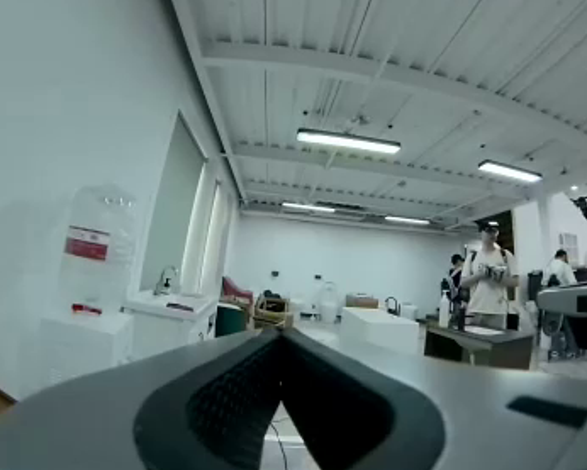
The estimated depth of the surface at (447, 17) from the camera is 135.2cm.
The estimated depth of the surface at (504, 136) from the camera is 271.7cm.
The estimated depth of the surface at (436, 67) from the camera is 186.8cm.
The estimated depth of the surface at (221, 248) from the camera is 462.3cm.
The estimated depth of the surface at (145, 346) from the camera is 147.7cm.
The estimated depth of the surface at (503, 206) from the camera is 461.5cm.
